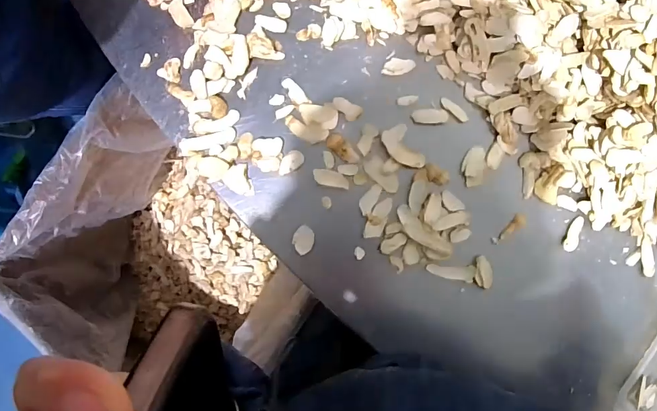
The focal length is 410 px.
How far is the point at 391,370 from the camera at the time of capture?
28.7cm

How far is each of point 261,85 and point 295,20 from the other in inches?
3.13

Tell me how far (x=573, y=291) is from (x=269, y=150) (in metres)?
0.36

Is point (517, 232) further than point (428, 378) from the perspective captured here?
Yes

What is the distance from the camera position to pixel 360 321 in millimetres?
399

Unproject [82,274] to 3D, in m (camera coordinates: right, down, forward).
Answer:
(-0.453, 0.121, 0.644)

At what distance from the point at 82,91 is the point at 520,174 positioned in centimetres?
70.5

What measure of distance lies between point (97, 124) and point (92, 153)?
0.254 feet

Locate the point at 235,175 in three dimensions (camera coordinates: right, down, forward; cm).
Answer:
(-9.2, -2.9, 39.9)

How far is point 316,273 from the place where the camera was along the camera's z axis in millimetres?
401

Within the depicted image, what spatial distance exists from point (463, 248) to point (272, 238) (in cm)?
19.1

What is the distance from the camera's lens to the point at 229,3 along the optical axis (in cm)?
40.0

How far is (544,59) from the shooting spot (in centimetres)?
34.6

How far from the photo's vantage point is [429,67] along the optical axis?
0.41 m

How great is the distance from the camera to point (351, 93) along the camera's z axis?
15.83 inches

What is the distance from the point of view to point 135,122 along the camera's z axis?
619mm

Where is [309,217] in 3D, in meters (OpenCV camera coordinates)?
(-0.018, 0.011, 0.398)

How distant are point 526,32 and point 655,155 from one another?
193mm

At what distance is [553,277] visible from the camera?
390mm
